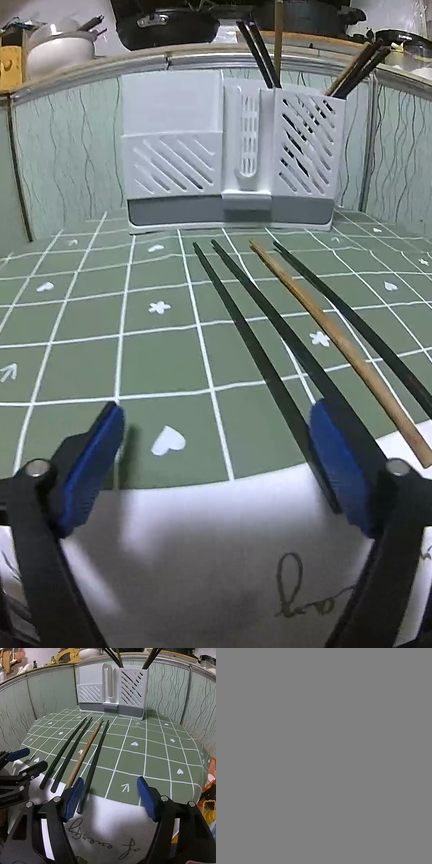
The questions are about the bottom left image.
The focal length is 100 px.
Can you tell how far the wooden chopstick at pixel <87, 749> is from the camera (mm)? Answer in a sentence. The camera sees the wooden chopstick at pixel <87, 749> at a depth of 200 millimetres.
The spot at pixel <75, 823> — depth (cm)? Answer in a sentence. Measured from the camera, the spot at pixel <75, 823> is 10.5 centimetres away.
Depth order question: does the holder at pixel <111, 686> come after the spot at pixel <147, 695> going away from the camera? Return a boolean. false
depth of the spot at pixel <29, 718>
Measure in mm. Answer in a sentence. Looking through the camera, the spot at pixel <29, 718> is about 550 millimetres away.
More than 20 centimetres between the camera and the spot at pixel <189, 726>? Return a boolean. true
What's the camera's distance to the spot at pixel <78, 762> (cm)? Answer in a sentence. Measured from the camera, the spot at pixel <78, 762> is 17.6 centimetres away.
